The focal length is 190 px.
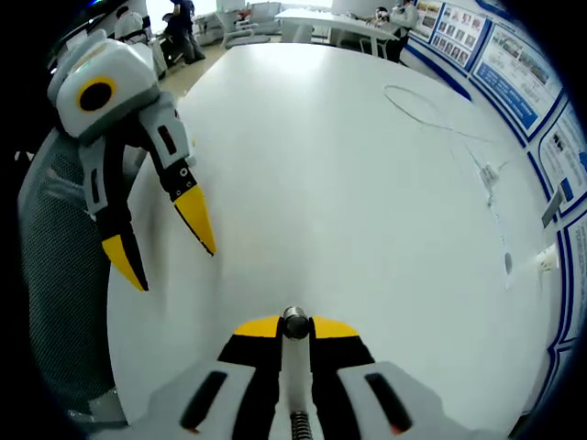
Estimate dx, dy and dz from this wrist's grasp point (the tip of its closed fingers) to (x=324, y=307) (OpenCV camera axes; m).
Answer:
(0.019, 0.007, 0.027)

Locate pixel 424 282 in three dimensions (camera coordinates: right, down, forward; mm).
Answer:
(133, 59, 164)

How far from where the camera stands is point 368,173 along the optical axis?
0.685 ft

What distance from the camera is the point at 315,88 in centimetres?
27.8

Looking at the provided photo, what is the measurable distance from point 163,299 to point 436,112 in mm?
590

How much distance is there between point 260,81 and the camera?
28.2 cm

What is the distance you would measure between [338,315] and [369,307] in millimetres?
29

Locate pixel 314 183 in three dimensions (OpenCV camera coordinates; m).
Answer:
(0.018, -0.045, 0.198)

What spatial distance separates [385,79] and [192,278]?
21.64 inches

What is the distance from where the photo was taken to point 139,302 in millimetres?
138

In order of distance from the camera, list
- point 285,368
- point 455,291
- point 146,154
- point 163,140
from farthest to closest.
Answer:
point 146,154 > point 455,291 > point 285,368 > point 163,140

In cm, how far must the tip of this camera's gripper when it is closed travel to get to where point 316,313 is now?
3.0

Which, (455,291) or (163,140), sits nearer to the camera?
(163,140)

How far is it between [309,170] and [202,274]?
15.1cm

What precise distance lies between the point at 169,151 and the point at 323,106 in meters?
0.238

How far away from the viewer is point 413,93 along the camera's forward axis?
0.327m

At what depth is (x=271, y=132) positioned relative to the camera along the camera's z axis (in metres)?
0.225

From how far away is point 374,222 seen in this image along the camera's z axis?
0.186 m

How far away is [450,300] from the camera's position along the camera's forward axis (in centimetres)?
15.7

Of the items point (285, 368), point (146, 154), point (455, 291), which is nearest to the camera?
point (285, 368)

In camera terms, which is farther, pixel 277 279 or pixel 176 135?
pixel 277 279

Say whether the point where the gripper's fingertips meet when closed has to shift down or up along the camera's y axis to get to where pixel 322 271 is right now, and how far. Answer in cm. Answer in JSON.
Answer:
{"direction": "up", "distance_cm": 2.2}

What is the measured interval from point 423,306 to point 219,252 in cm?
20.8

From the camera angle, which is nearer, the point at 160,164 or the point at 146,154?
the point at 160,164

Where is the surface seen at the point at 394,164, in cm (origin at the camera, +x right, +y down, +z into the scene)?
(12.7, -8.1, 21.9)

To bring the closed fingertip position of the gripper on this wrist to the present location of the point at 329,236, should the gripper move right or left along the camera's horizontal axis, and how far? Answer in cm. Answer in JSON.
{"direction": "right", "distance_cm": 2.6}

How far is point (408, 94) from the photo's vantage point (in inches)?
12.46
